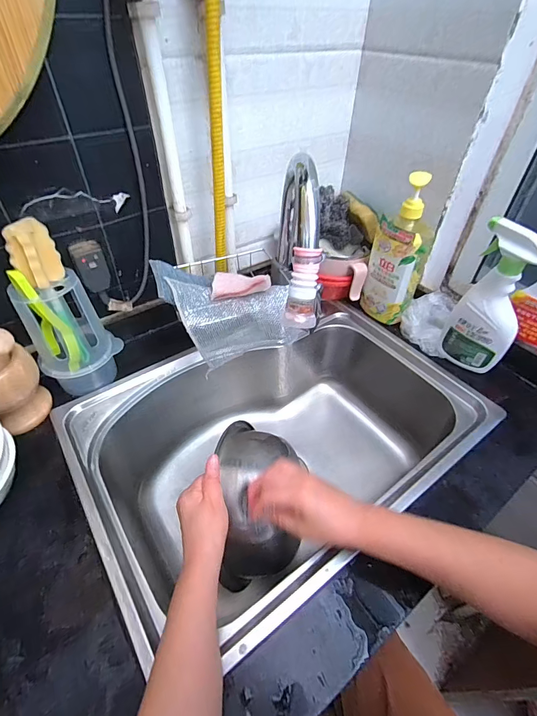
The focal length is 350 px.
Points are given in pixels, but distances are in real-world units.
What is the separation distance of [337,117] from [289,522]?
71.4 centimetres

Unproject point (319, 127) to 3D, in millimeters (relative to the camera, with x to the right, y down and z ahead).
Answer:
(96, -434, 665)

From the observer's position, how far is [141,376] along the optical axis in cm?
61.0

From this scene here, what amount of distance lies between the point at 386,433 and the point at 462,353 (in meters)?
0.210

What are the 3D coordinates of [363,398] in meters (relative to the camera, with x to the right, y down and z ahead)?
(0.203, 0.086, 0.758)

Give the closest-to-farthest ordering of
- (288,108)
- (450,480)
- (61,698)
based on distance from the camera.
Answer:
1. (61,698)
2. (450,480)
3. (288,108)

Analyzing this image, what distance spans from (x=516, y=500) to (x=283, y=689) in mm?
630

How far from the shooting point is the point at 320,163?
712 millimetres

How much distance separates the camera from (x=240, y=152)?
0.601m

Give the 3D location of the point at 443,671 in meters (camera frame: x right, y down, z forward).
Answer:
(0.453, 0.810, 0.915)

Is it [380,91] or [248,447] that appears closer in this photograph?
[248,447]

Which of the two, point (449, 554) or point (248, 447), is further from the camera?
point (248, 447)

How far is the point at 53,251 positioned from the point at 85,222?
75mm

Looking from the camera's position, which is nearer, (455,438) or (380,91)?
(455,438)

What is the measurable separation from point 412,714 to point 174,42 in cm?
89.0

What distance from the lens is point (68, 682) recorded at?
1.109 ft

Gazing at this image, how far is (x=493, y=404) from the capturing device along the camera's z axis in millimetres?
566

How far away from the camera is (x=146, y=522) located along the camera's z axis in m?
0.595

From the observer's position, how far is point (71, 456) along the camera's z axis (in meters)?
0.493

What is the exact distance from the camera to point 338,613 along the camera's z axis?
0.373m

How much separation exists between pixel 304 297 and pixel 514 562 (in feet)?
1.039

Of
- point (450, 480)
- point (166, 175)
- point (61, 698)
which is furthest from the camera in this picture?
point (166, 175)

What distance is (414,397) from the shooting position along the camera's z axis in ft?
2.153
